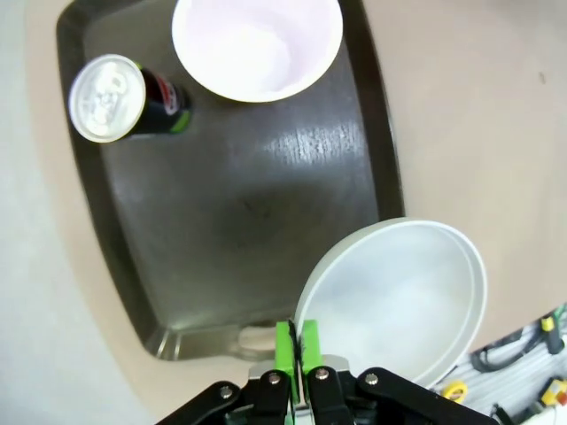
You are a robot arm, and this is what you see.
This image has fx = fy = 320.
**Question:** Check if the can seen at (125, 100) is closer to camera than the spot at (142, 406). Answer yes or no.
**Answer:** Yes.

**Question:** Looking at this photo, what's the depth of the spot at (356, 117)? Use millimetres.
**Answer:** ~291 mm.

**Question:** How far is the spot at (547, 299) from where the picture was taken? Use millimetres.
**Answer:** ~443 mm.

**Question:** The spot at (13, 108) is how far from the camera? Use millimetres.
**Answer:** ~239 mm.

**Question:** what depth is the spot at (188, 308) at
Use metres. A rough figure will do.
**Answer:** ~0.32 m.

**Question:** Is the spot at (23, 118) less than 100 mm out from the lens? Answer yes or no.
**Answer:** No.

